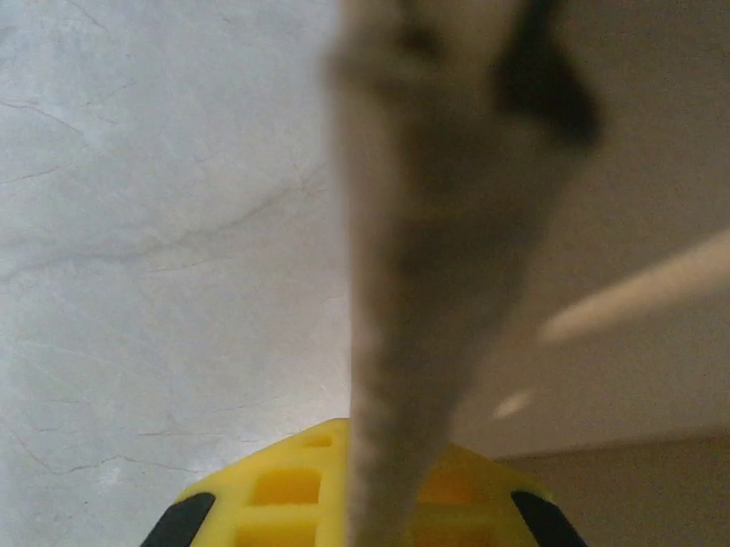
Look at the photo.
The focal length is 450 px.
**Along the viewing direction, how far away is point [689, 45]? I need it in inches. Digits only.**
9.8

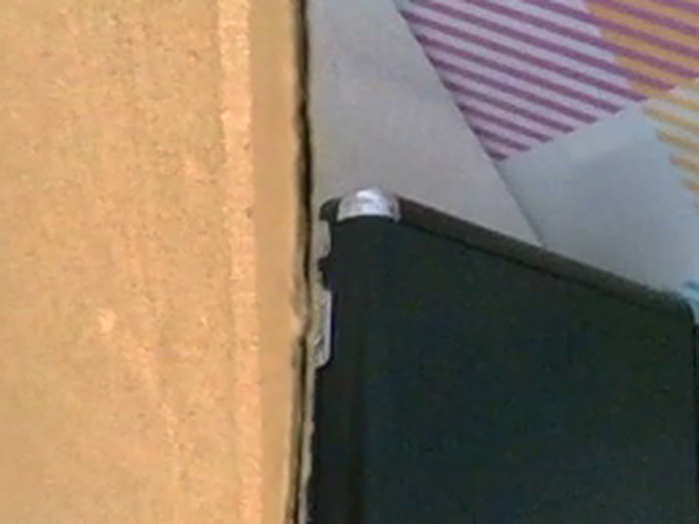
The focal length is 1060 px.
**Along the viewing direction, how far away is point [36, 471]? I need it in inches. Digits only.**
5.9

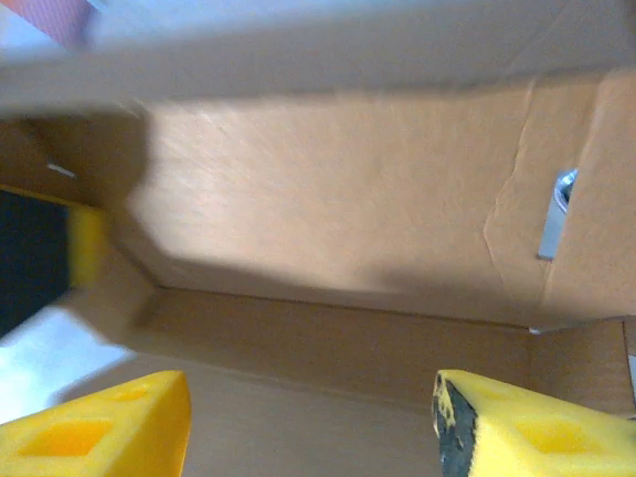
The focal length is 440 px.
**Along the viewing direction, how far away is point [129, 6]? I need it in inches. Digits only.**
23.7

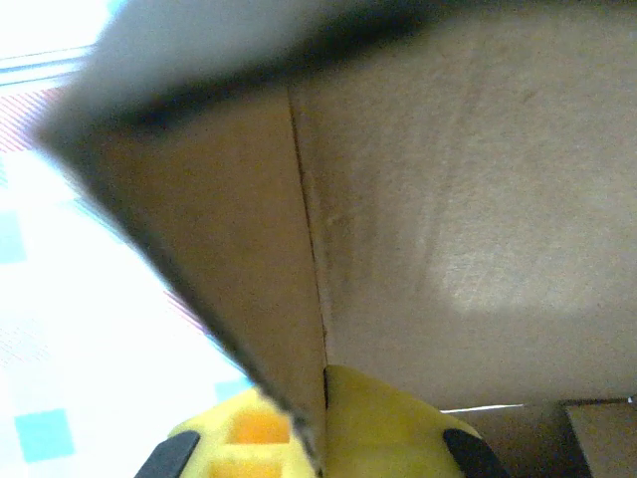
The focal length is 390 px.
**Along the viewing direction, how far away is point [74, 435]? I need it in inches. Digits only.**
26.5

